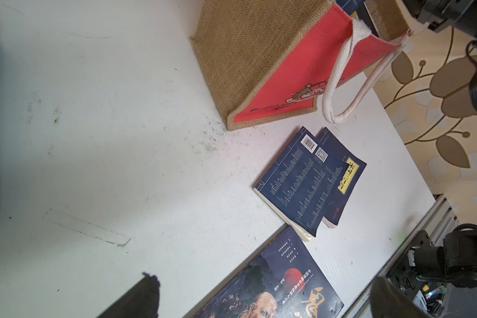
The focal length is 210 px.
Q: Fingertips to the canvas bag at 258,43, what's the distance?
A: 11.1 in.
